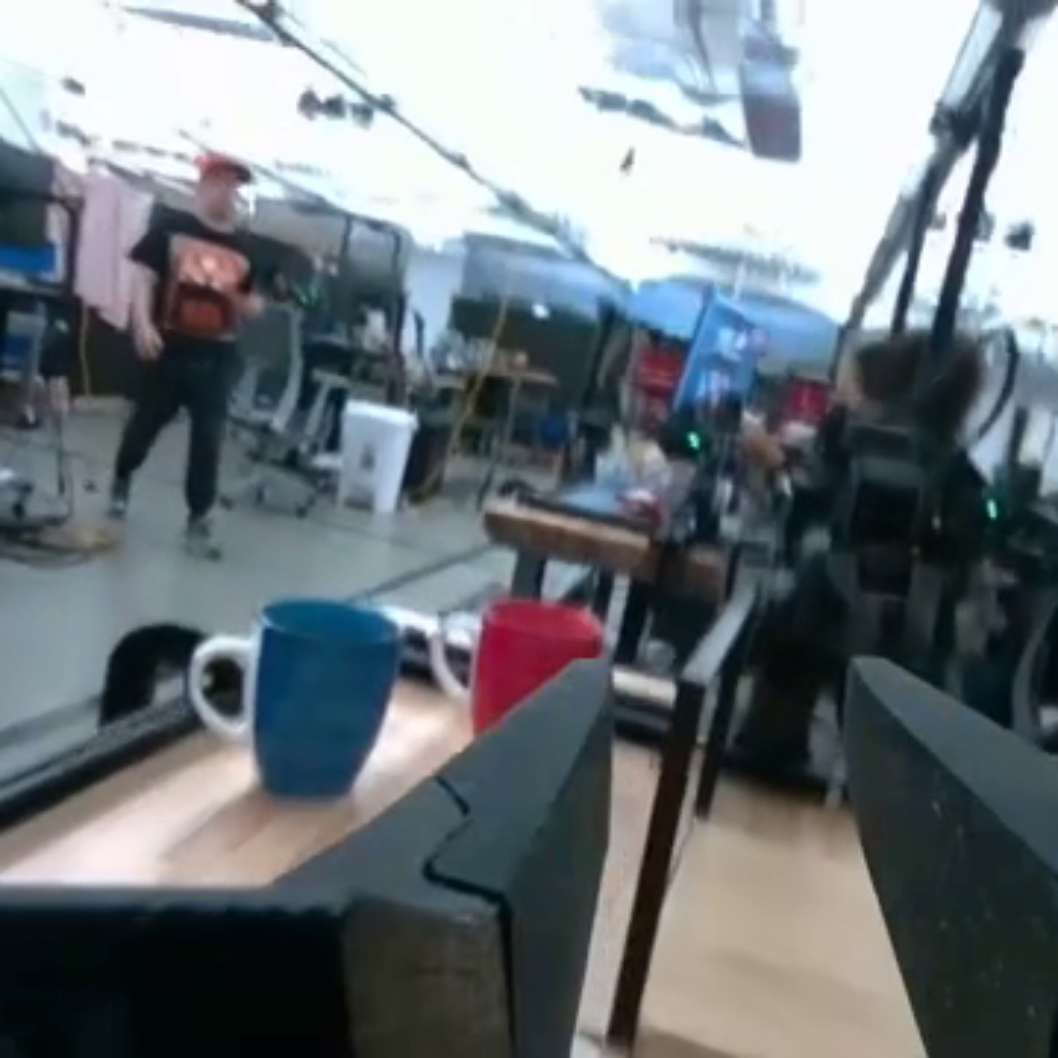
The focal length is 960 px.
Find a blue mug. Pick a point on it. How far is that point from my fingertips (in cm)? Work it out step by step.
Where the fingertips would meet: at (743, 703), depth ~ 11.0 cm
Blue mug: at (318, 656), depth ~ 53.3 cm
Forward = object depth - fingertip depth = 53.3 - 11.0 = 42.3 cm
Right of the fingertips ~ -19.9 cm
Down from the fingertips ~ 4.8 cm
Straight-line distance = sqrt(forward**2 + right**2 + down**2) = sqrt(42.3**2 + (-19.9)**2 + 4.8**2) = 47.0 cm
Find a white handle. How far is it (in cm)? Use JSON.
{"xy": [227, 648], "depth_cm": 55.0}
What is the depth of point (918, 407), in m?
0.685
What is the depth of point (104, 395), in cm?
486.6
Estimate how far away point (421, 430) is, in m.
5.505
